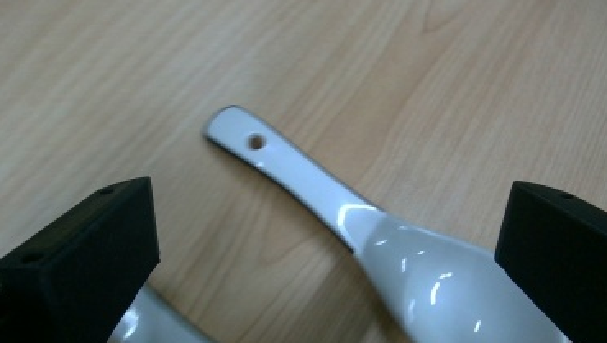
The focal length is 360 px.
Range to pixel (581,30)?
18.8 centimetres

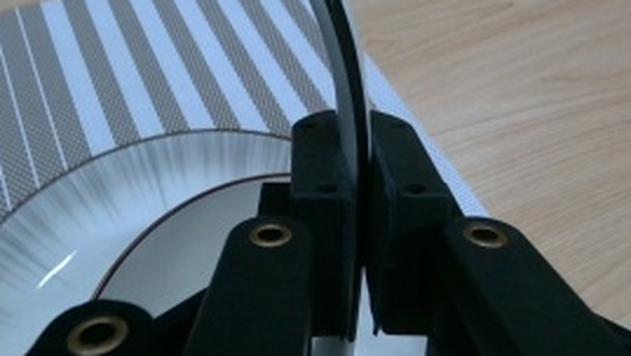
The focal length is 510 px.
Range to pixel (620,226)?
24.4 centimetres

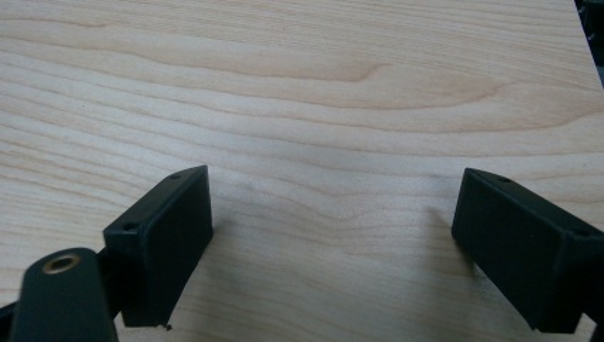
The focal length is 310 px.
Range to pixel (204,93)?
12.8 centimetres

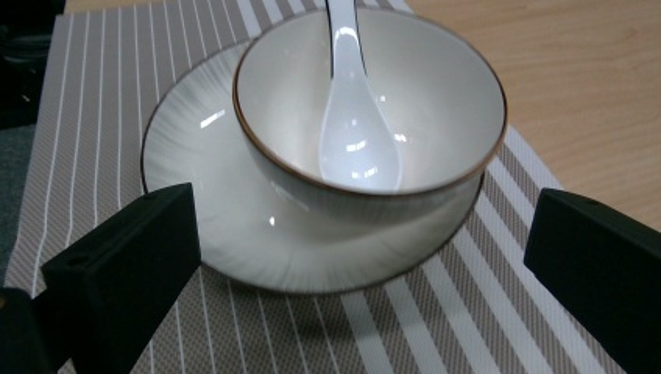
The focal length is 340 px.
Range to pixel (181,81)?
20.1 centimetres

